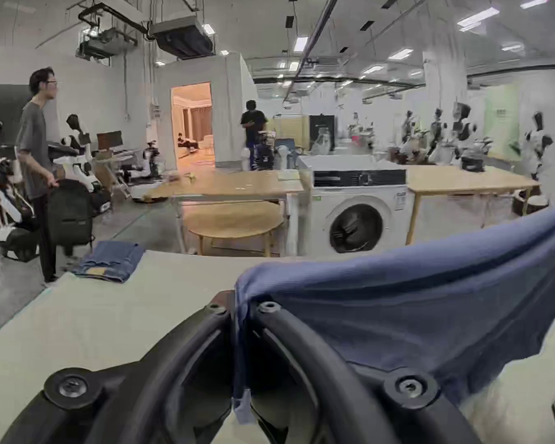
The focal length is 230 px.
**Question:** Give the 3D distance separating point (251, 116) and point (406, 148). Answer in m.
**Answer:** 4.17 m

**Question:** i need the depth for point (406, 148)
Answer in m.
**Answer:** 5.49 m

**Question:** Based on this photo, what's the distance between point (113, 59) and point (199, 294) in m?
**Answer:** 6.51 m

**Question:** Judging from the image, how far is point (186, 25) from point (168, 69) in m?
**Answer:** 1.88 m

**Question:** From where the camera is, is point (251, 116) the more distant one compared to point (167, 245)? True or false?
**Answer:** True

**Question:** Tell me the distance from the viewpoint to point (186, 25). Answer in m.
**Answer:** 3.26 m

